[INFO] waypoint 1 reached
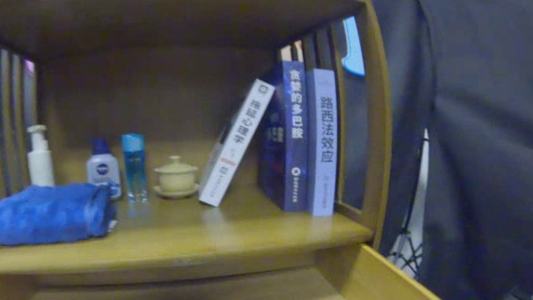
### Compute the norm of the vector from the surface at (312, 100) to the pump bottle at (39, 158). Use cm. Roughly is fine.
About 48 centimeters.

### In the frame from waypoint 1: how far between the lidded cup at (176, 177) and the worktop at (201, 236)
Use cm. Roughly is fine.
About 20 centimeters apart.

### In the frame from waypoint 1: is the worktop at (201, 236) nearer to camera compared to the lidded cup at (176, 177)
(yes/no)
Yes

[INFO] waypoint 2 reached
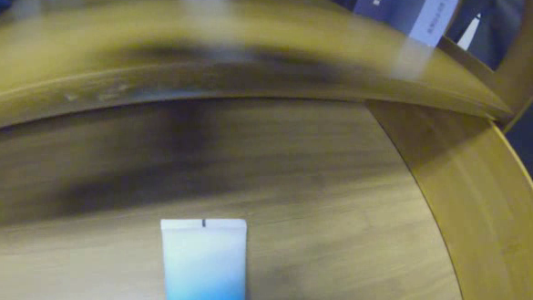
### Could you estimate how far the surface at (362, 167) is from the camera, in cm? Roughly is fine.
Close to 25 centimeters.

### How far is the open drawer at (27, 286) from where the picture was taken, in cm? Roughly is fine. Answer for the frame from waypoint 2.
12 centimeters from the camera.

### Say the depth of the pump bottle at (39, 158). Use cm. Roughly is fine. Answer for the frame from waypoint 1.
Roughly 44 centimeters.

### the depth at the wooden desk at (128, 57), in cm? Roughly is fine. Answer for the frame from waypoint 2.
9 centimeters from the camera.

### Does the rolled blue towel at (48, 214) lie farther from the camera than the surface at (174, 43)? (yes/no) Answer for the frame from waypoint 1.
No

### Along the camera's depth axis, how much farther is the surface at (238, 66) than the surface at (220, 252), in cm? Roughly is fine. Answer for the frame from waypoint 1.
Looks like 37 centimeters.

